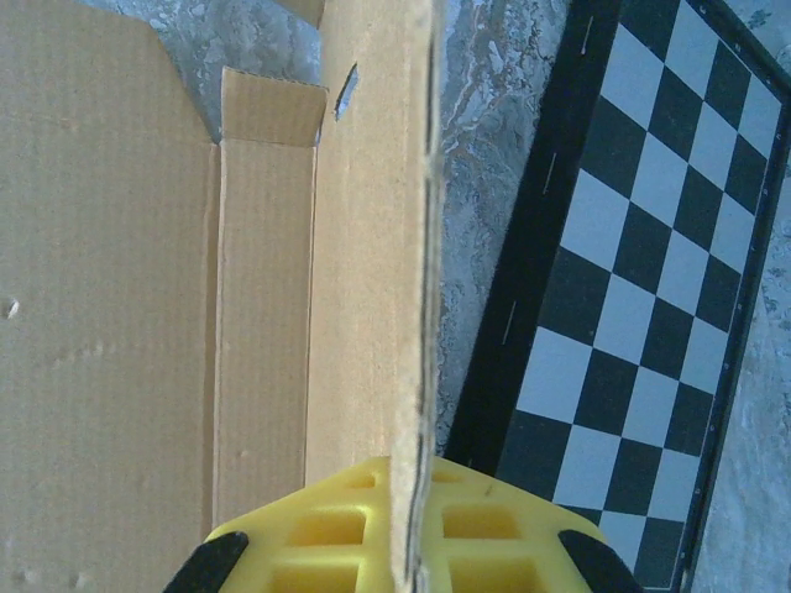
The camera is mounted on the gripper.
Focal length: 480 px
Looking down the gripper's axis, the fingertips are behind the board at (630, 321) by 16 centimetres.
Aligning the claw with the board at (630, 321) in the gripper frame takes 12 centimetres to the right and 5 centimetres down.
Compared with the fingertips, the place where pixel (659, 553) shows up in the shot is lower.
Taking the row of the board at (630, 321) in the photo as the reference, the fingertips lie below it.
